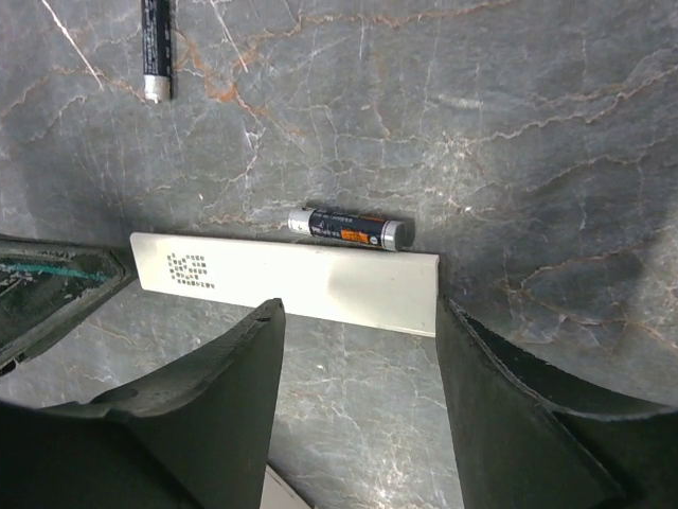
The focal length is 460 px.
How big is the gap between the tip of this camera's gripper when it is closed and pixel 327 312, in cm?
2.6

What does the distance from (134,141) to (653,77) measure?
0.202 metres

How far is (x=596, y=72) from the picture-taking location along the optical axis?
114 millimetres

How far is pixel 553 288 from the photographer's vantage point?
0.131 m

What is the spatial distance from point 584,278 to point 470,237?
0.034m

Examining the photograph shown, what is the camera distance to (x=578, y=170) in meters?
0.121

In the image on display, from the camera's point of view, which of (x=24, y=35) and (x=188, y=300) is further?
(x=24, y=35)

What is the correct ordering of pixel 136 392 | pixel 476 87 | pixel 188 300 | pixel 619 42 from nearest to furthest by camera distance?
pixel 136 392
pixel 619 42
pixel 476 87
pixel 188 300

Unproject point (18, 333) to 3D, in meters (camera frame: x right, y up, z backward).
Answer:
(-0.127, -0.031, -0.187)

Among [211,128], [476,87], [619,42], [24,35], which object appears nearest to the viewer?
[619,42]

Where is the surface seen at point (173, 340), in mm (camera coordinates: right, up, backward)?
(-83, -43, -233)

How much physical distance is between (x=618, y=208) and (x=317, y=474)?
16.1 cm

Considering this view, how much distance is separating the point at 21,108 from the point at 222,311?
0.168 m

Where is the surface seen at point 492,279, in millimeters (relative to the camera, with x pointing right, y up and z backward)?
(48, -8, -140)

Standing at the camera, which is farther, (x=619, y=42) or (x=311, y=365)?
(x=311, y=365)

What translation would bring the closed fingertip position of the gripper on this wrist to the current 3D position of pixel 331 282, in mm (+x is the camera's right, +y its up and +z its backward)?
(-9, 7, -18)

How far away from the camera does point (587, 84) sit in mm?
115

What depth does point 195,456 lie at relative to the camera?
0.234 ft

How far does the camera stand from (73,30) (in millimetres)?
220

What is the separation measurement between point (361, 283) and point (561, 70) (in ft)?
0.292

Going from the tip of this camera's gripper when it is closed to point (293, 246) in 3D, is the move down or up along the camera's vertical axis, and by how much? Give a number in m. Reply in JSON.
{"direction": "up", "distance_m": 0.021}

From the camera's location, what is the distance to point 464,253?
143 mm

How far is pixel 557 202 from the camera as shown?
0.126 meters

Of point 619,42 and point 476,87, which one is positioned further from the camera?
point 476,87

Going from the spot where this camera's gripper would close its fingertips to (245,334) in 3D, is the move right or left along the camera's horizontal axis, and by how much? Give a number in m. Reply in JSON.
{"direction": "left", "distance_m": 0.029}

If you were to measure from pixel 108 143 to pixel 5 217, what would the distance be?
0.407 ft

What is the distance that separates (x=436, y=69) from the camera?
0.444 feet
